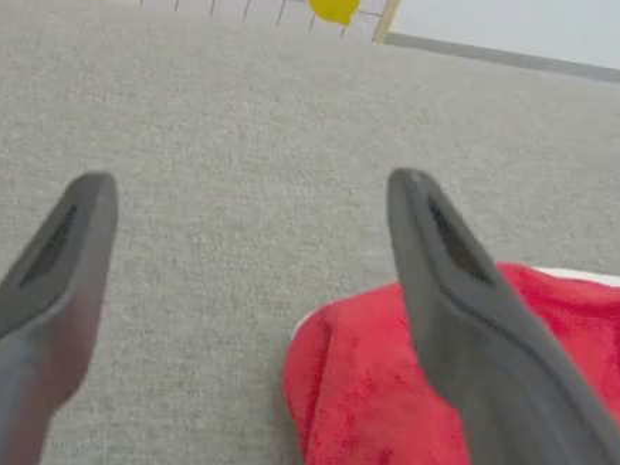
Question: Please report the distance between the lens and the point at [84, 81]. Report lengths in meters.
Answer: about 0.310 meters

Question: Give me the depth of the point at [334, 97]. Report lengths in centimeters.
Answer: about 37.0 centimeters

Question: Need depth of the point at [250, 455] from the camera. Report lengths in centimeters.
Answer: about 20.3 centimeters

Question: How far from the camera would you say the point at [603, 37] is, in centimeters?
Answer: about 126.2 centimeters

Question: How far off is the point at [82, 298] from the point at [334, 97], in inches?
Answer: about 11.8 inches

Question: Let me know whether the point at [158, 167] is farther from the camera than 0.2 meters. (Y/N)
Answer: Y

